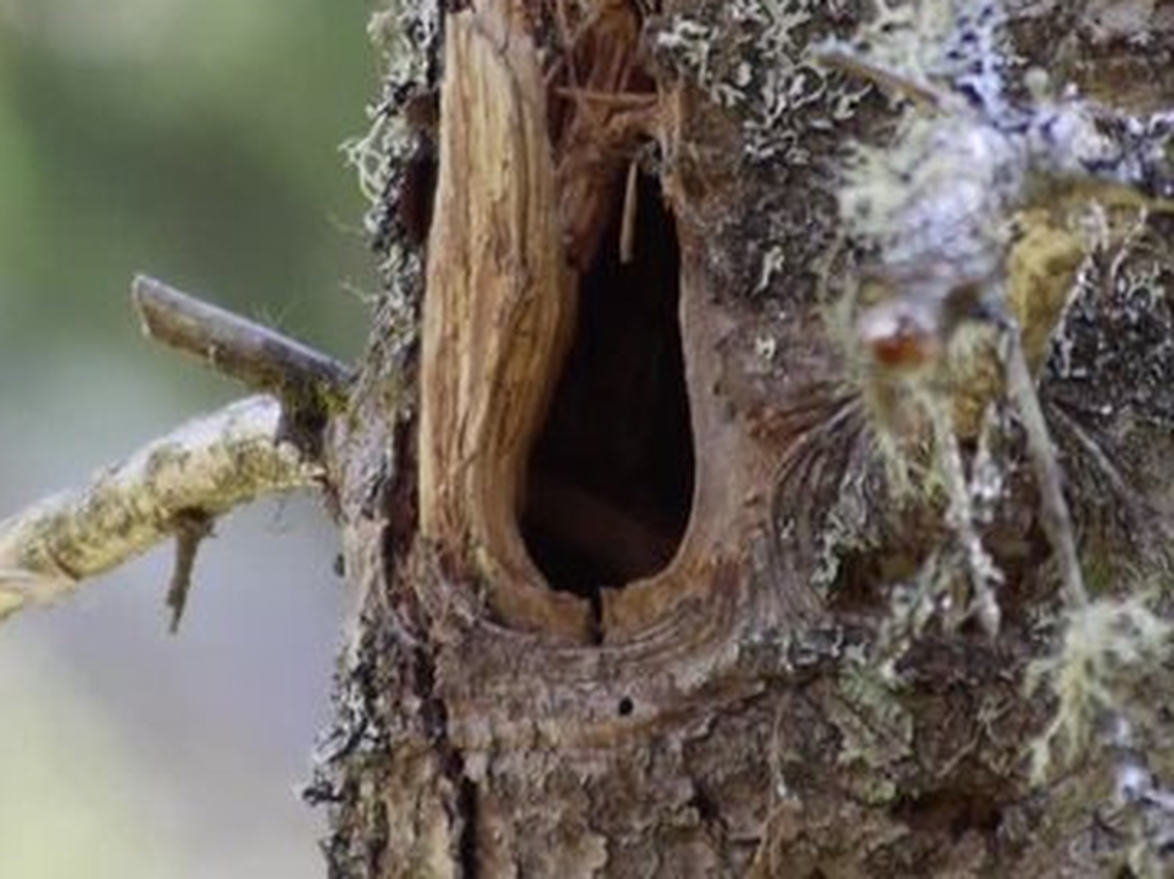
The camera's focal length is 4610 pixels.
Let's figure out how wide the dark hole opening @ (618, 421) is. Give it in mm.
I'd estimate 28mm.
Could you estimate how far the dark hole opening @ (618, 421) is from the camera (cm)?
Close to 92.0cm.
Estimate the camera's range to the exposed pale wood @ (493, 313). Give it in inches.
34.9in, roughly.
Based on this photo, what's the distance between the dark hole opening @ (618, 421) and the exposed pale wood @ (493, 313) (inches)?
About 1.8in, straight-line.
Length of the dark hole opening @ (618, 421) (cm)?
Best guess, 8.4cm.
